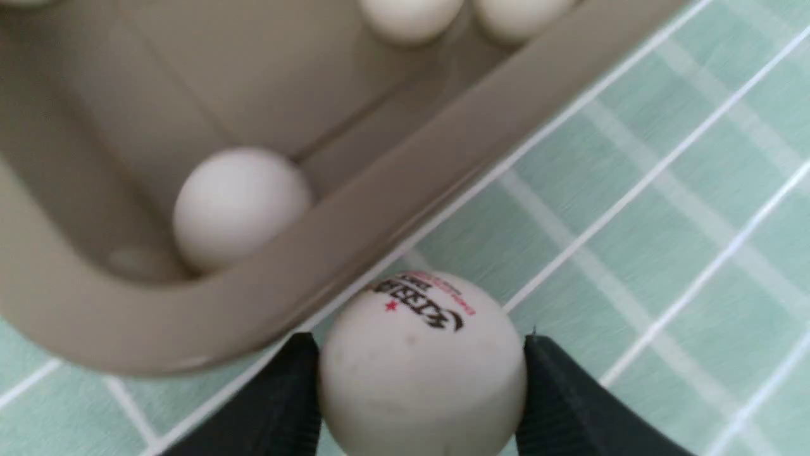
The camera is 18.3 cm above the tabletop.
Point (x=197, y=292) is 9.1 cm above the tabletop.
